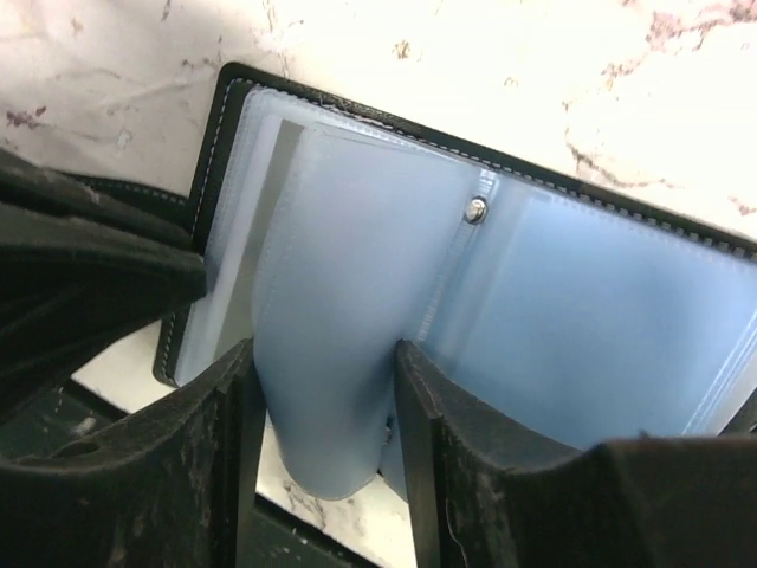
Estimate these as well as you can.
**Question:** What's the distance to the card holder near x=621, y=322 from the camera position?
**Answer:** 13 cm.

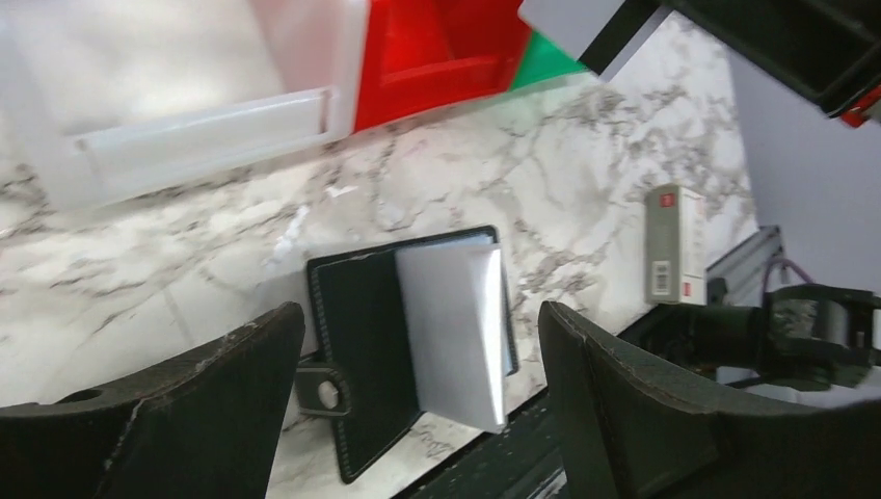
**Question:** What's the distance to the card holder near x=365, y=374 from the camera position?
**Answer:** 22 cm.

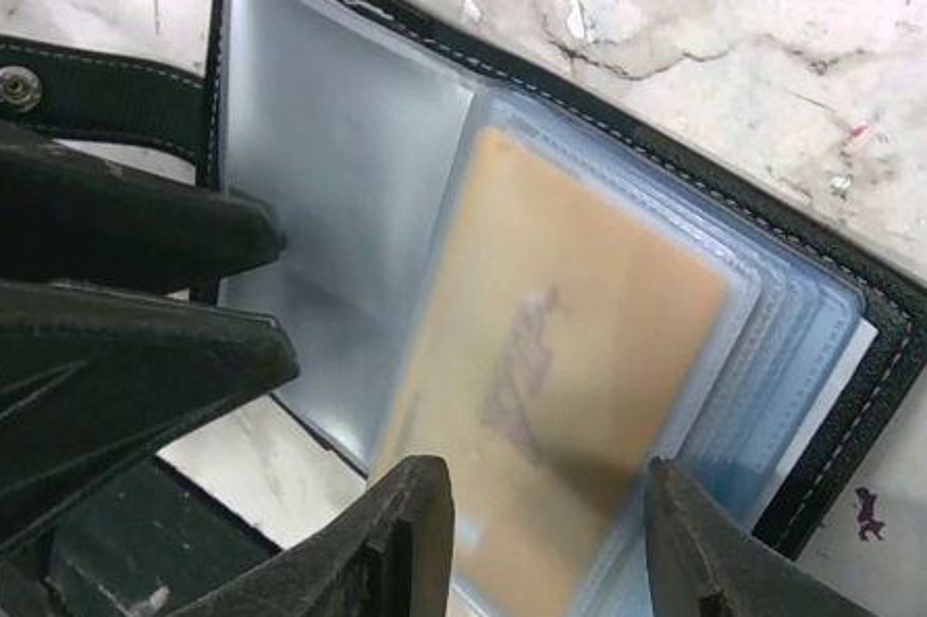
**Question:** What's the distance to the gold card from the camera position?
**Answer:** 15 cm.

